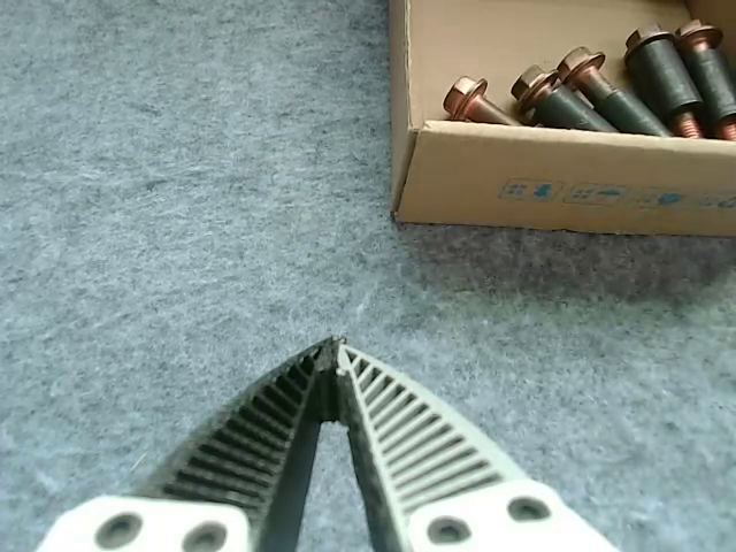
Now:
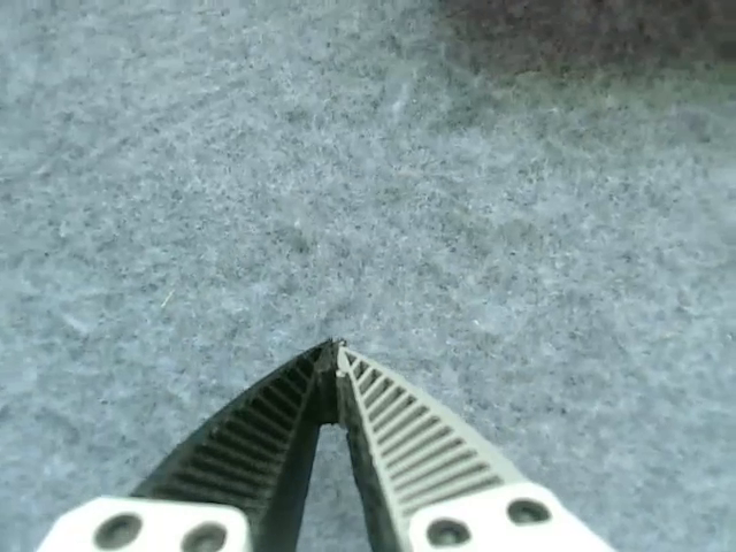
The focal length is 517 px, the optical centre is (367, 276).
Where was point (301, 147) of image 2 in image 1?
[278, 334]
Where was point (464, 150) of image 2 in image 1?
[413, 347]
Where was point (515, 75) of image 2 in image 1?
[455, 292]
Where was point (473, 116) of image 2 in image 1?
[420, 321]
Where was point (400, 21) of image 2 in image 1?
[367, 242]
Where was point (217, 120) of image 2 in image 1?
[210, 306]
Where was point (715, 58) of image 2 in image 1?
[606, 292]
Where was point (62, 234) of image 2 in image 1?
[51, 395]
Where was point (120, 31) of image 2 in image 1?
[137, 228]
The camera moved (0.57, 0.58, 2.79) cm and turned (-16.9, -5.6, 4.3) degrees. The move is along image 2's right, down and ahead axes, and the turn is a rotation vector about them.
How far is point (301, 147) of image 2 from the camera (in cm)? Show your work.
Same point in image 1: (278, 334)
Lens distortion: small
Corrected for the turn = (278, 334) rotated by (16.9, 5.6, -4.3) degrees = (328, 185)
Parallax in y = 185 - 147 = 38 px
Pixels from centre = 185 - 276 = -91 px
Depth = (focal length × move down - pixels from centre × move ahead) / parallax = (517 × 0.58 - (-91) × 2.79) / 38 = (299.86 - (-253.89)) / 38 = 553.75 / 38 = 14.6 cm
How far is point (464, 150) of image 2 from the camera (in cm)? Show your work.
Same point in image 1: (413, 347)
Lens distortion: small
Corrected for the turn = (413, 347) rotated by (16.9, 5.6, -4.3) degrees = (465, 188)
Parallax in y = 188 - 150 = 38 px
Pixels from centre = 188 - 276 = -88 px
Depth = (focal length × move down - pixels from centre × move ahead) / parallax = (517 × 0.58 - (-88) × 2.79) / 38 = (299.86 - (-245.52)) / 38 = 545.38 / 38 = 14.4 cm
